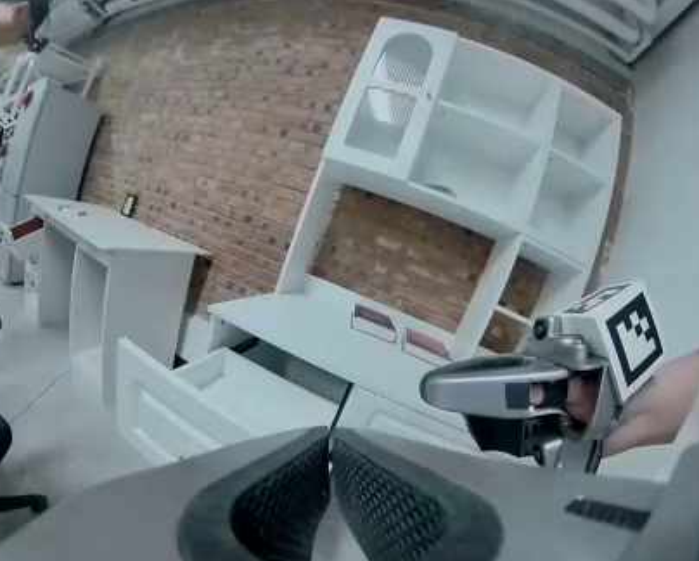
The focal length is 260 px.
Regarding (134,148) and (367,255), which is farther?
(134,148)

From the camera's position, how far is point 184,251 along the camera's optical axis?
3.634ft

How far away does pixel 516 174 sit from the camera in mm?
940

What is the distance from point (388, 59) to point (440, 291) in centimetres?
94.9

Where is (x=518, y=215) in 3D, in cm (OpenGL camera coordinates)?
(57.7, 22.7, -81.4)

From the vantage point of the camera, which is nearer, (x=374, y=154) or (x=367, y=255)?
(x=374, y=154)

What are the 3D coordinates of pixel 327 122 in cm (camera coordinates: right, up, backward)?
(-9.6, 77.4, -117.5)

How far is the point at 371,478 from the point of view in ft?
0.233

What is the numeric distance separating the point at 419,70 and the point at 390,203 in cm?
54.3

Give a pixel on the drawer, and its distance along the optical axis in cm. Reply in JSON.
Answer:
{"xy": [185, 397], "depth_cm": 30.9}

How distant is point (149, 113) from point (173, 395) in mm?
2047

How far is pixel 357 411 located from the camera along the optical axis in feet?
1.745

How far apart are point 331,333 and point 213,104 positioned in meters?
1.505

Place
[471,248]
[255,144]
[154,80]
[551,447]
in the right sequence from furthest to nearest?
[154,80]
[255,144]
[471,248]
[551,447]

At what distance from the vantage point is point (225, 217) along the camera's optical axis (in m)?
1.289

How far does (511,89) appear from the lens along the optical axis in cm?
89.9

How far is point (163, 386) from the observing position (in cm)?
31.5

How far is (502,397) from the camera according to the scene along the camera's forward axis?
0.158m
